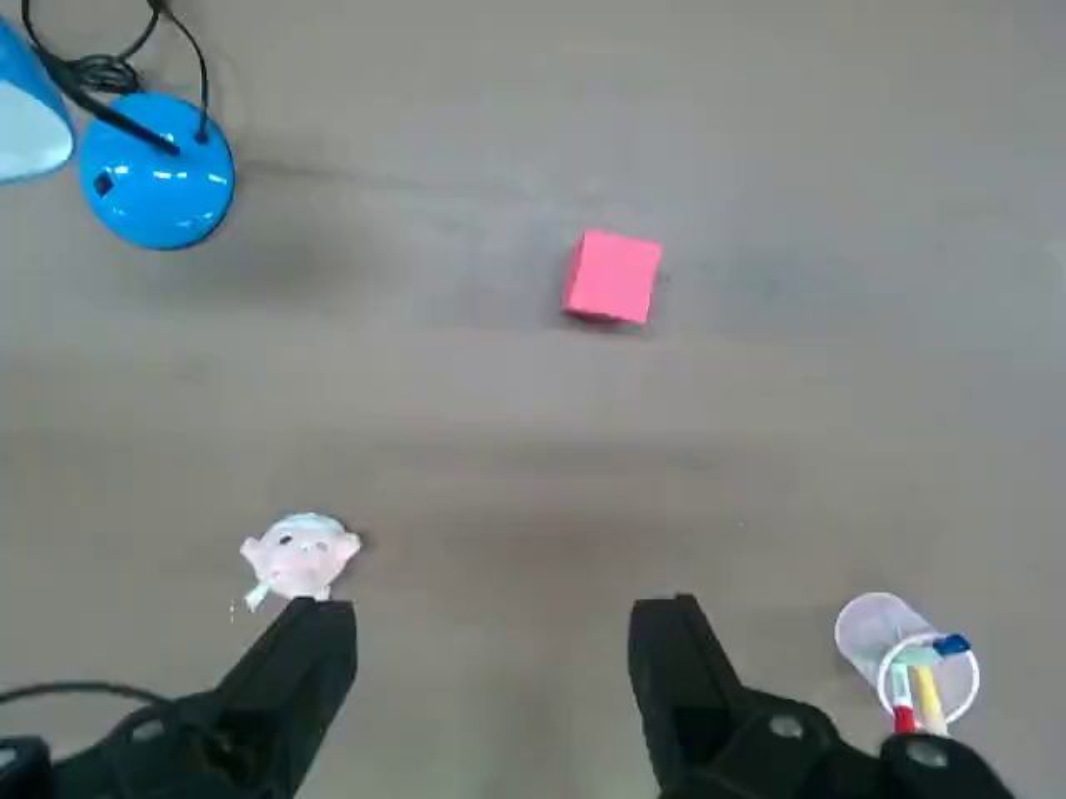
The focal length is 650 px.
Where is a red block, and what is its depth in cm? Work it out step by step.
Location: (612, 278)
Endpoints: (603, 317), (620, 234)
Size in pixels = sqrt((620 - 603)^2 + (317 - 234)^2) = 85 px
True size: about 6.4 cm
Depth = focal length * true size / size in pixels = 650 * 6.4 / 85 = 48.9 cm
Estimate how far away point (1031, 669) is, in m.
0.67
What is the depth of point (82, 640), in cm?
65.9
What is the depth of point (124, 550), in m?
0.65
